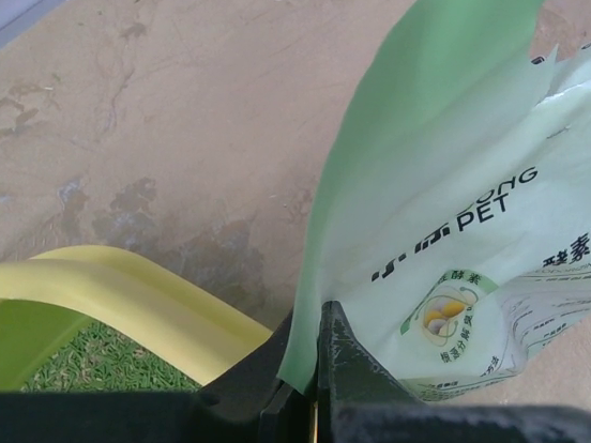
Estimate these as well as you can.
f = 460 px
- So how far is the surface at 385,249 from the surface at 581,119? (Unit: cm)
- 8cm.
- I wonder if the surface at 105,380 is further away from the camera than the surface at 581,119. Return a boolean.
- True
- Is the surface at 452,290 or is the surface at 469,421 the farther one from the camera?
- The surface at 452,290.
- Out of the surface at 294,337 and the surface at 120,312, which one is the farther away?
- The surface at 120,312.
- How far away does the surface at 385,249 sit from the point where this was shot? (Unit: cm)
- 14cm.
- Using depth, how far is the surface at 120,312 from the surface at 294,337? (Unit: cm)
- 12cm.
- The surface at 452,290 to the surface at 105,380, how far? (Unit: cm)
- 26cm.
